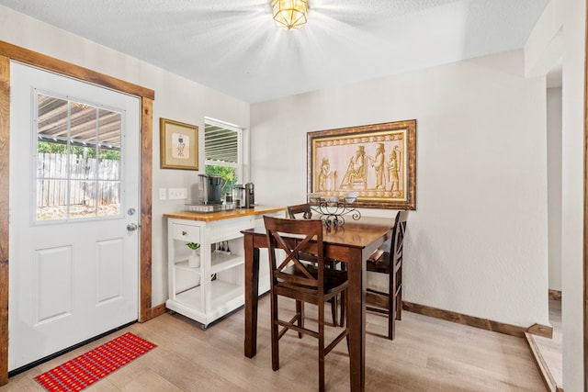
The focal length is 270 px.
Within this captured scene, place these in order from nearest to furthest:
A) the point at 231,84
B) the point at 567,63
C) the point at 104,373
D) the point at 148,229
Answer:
the point at 567,63 → the point at 104,373 → the point at 148,229 → the point at 231,84

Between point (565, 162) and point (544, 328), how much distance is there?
5.07ft

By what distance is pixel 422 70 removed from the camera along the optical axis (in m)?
2.53

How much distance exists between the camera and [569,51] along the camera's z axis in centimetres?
129

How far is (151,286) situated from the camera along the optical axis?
8.13 ft

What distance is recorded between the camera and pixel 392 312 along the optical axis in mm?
2088

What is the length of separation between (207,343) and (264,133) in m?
2.48

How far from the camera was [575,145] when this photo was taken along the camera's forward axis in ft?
4.05

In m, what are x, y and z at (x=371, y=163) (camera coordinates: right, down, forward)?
(0.82, -0.34, 2.79)

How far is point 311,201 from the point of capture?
9.35 ft

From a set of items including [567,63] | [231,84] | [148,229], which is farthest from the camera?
[231,84]

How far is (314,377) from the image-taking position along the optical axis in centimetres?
172

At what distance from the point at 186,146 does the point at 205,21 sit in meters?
1.28

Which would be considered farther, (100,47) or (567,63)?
(100,47)

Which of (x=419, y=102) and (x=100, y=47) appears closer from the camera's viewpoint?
(x=100, y=47)

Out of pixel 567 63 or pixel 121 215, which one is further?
pixel 121 215

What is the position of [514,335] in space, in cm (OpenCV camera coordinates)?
(182, 115, 219)

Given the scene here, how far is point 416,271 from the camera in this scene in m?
2.58

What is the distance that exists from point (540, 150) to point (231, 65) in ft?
8.87

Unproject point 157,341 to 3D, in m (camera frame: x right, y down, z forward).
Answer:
(-1.10, 1.17, 2.13)

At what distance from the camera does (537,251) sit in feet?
6.97

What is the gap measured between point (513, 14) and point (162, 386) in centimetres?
329

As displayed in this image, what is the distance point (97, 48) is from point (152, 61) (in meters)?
0.42
